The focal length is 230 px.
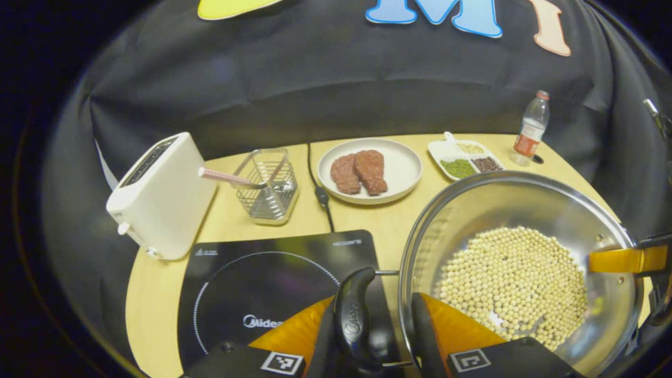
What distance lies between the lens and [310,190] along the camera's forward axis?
0.378 m

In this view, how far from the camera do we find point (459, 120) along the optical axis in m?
0.467

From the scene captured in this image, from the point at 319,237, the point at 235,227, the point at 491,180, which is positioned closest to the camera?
the point at 491,180

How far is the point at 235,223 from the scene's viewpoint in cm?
34.3

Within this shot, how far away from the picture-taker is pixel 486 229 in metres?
0.201

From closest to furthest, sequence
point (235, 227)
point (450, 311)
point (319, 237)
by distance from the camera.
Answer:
point (450, 311) < point (319, 237) < point (235, 227)

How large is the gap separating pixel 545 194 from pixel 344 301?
9.65 inches

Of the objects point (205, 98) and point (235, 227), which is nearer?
point (235, 227)

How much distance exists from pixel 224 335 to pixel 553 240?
40.8 centimetres

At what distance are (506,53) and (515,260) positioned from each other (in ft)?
1.493

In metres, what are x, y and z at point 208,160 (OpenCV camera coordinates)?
(-0.387, -0.099, 0.585)

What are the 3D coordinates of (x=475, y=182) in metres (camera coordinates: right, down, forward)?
(0.132, -0.009, 0.181)

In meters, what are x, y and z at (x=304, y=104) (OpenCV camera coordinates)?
(-0.076, -0.217, 0.472)

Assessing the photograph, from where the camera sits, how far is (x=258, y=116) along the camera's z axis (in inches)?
19.42

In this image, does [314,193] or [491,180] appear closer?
[491,180]

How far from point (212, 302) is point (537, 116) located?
645mm

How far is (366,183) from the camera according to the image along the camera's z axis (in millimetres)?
338

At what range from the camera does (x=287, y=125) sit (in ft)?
1.687

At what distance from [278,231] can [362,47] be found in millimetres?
421

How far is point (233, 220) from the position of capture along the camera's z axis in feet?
1.147

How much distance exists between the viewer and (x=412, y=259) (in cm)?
13.7

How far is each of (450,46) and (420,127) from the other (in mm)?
244

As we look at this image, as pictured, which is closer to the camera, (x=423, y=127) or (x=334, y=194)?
(x=334, y=194)
